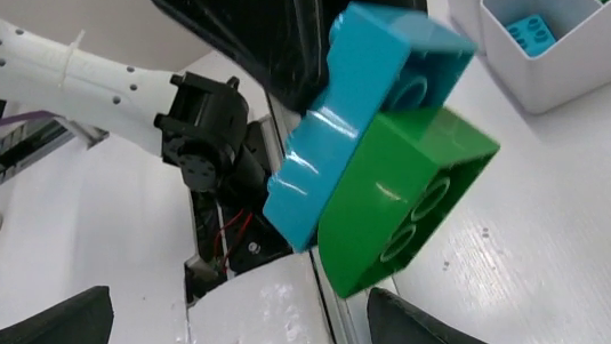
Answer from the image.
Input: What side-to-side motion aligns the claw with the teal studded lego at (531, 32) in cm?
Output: 24.4 centimetres to the right
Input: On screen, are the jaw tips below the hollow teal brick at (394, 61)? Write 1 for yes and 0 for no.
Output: 1
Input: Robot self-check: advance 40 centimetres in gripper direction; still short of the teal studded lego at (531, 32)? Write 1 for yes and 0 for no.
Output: 0
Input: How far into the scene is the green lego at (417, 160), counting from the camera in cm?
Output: 9.4 centimetres
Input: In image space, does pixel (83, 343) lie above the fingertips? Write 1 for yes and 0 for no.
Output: 0
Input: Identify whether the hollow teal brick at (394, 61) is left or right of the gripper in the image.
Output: right
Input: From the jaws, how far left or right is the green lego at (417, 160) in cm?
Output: 4.0 centimetres to the right
